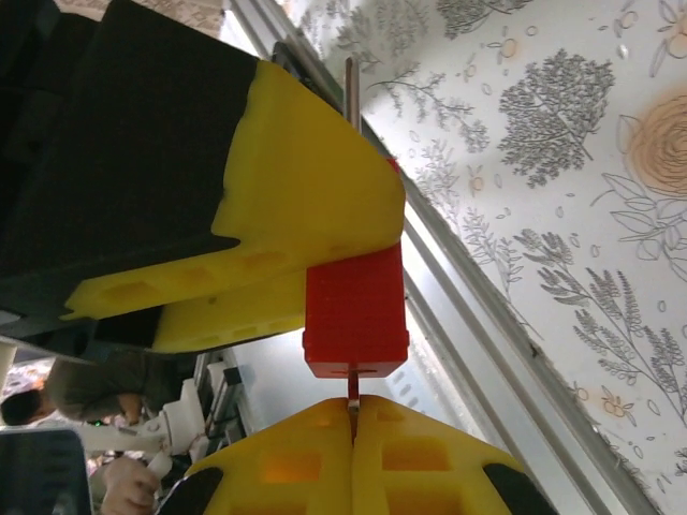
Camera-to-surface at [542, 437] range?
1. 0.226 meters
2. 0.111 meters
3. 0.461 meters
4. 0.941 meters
1.
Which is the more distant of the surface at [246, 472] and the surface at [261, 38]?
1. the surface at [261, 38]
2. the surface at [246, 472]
1.
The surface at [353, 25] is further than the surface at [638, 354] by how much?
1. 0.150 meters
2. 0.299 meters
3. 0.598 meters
1.
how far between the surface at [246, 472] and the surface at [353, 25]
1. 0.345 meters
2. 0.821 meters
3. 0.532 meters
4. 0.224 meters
1.
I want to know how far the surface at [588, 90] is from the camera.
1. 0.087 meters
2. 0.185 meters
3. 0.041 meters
2.
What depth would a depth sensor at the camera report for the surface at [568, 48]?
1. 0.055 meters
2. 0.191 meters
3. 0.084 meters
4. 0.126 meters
2.
